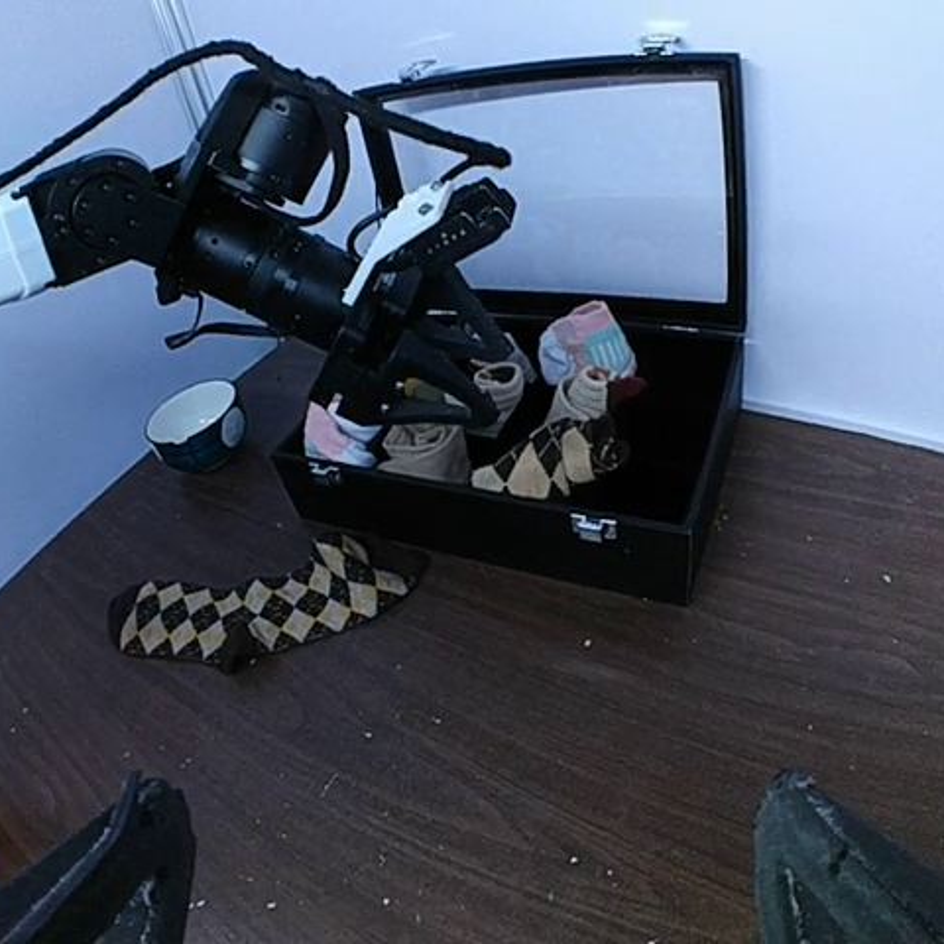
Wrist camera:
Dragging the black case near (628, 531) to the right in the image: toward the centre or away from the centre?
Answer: away from the centre
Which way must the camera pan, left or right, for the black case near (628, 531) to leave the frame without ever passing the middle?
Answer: left
